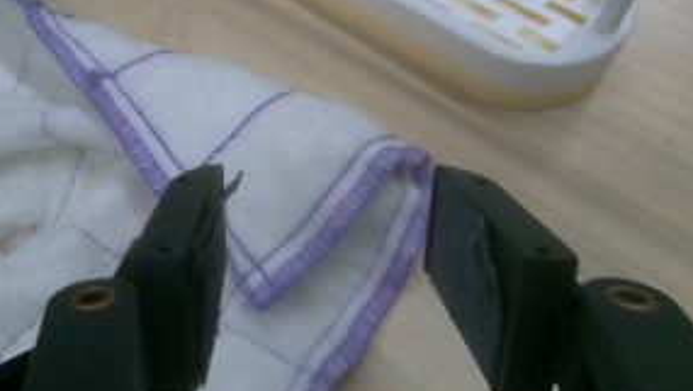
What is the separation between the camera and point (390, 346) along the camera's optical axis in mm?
163

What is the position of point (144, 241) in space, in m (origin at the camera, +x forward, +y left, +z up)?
(0.073, 0.029, -0.007)

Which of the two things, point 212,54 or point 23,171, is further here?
point 212,54

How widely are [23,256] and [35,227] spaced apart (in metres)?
0.01

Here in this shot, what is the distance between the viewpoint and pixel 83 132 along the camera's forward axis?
0.17 metres

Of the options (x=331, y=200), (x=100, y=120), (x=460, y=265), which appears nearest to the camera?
(x=460, y=265)

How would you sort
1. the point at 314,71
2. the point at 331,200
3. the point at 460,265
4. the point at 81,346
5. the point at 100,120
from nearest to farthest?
the point at 81,346
the point at 460,265
the point at 331,200
the point at 100,120
the point at 314,71

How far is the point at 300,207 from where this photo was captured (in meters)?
0.15

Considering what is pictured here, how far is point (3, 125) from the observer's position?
17.1cm

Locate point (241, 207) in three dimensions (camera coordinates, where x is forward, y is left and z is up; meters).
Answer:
(0.153, 0.031, -0.004)

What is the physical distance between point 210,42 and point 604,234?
0.541ft

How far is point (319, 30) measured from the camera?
0.728ft

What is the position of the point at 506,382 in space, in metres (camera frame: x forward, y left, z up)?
(0.079, -0.022, -0.026)

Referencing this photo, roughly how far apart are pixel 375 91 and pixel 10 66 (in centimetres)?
14.4

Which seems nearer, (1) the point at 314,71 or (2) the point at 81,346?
(2) the point at 81,346

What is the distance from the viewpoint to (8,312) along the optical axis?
14.6 cm

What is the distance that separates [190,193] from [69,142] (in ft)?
0.37

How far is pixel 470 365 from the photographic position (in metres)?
0.16

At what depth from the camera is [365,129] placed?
16.1 centimetres

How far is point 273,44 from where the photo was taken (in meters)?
0.22

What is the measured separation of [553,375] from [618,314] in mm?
15

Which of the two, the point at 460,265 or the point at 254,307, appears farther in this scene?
the point at 254,307

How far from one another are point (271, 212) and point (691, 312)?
0.12 meters
